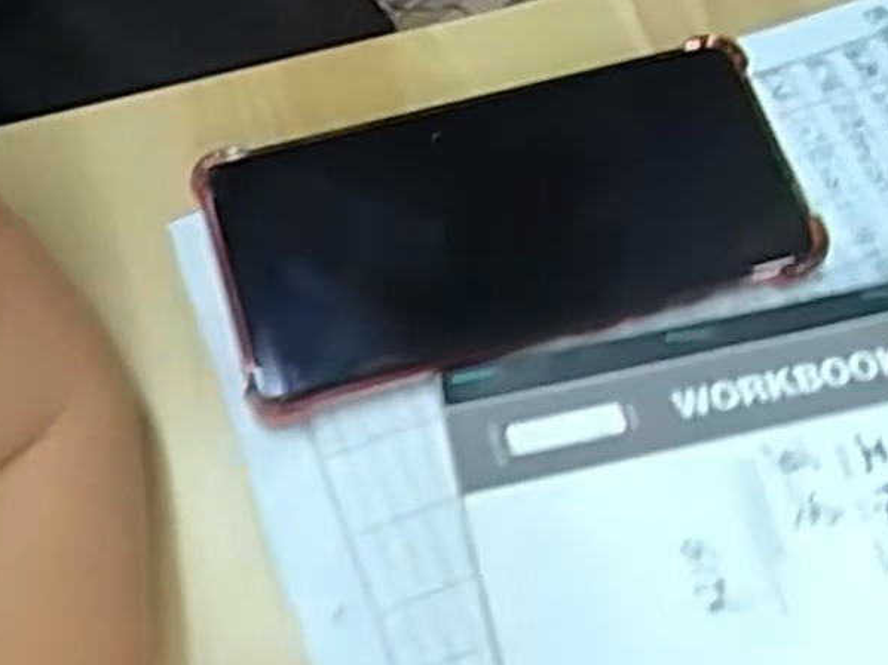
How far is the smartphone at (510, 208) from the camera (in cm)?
32.6
